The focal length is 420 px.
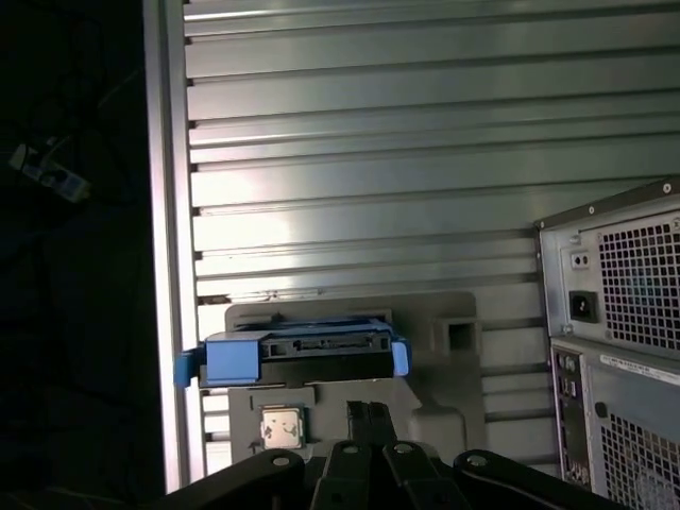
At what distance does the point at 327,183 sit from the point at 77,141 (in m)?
1.151

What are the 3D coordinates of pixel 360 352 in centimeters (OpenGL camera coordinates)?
(1.1, -4.7, -21.4)

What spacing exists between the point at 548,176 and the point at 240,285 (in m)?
0.292

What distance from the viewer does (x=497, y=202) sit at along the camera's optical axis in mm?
374

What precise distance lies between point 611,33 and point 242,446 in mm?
496

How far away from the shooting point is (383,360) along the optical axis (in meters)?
0.213

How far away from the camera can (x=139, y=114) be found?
121.4 centimetres

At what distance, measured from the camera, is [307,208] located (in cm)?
37.5

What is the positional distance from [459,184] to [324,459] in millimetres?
309

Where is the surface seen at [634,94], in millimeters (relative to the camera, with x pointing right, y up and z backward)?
(269, 152, -380)

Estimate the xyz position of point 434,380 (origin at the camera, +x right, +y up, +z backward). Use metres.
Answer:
(0.081, -0.103, -0.361)

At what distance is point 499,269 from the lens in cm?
37.1

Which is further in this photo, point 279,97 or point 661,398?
point 279,97

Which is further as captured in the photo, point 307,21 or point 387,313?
point 307,21

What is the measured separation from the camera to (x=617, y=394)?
0.273 meters

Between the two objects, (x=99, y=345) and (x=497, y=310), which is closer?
(x=497, y=310)

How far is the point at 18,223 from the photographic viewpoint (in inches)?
46.55

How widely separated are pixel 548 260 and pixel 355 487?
1.067 ft

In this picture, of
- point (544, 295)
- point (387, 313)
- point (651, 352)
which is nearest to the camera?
point (651, 352)

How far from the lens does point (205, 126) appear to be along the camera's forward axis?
14.92 inches

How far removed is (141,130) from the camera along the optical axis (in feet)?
3.971

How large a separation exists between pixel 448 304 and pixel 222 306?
19.8 cm

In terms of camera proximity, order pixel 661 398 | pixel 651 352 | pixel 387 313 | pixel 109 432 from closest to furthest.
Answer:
pixel 661 398, pixel 651 352, pixel 387 313, pixel 109 432
